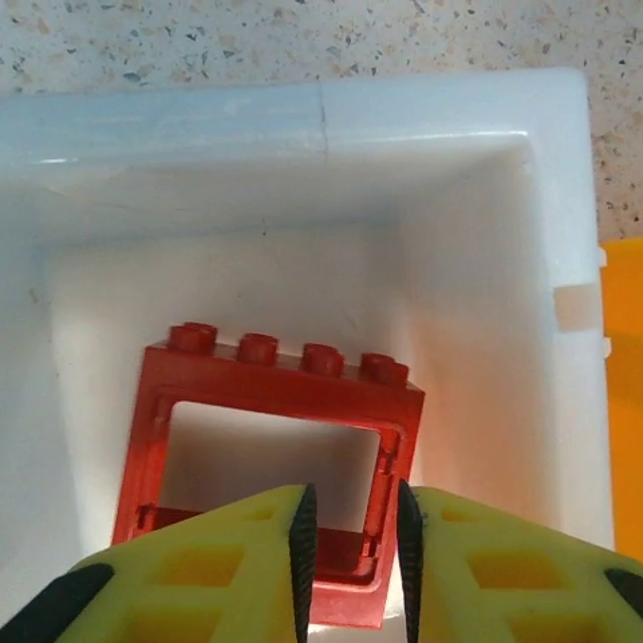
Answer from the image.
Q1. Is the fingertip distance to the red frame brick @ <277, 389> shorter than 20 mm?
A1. No.

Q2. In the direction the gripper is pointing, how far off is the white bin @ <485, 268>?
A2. 18 mm.

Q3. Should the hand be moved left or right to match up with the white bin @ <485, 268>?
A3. Right.

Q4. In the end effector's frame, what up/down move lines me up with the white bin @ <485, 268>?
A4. Up 40 mm.

